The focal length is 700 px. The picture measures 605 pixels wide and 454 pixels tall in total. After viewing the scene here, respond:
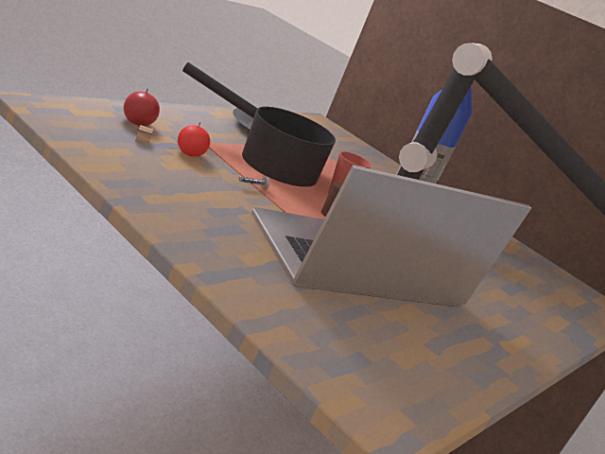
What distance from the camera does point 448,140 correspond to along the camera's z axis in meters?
1.46

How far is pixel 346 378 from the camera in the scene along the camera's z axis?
2.845 feet

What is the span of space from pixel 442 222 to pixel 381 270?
0.12 m

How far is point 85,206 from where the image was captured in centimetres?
229.4

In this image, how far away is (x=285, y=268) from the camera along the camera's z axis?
3.438 feet

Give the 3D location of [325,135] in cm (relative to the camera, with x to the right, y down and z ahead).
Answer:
(4.8, -18.9, 145.5)

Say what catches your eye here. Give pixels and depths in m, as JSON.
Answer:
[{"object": "laptop", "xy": [394, 239], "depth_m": 1.026}, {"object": "pot", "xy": [273, 144], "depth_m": 1.338}]

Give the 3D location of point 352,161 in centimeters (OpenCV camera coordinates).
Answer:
(10.0, -13.2, 141.3)

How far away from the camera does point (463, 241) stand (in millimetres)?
1076

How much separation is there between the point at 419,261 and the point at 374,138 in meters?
0.87

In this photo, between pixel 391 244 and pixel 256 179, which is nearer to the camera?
pixel 391 244

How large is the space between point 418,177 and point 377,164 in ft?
1.05

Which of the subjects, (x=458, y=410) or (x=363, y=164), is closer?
(x=458, y=410)

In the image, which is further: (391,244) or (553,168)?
(553,168)

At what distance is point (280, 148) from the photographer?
1.34 meters

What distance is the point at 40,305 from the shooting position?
1766 mm

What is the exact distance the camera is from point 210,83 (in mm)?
1390

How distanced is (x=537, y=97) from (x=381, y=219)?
79.3 cm
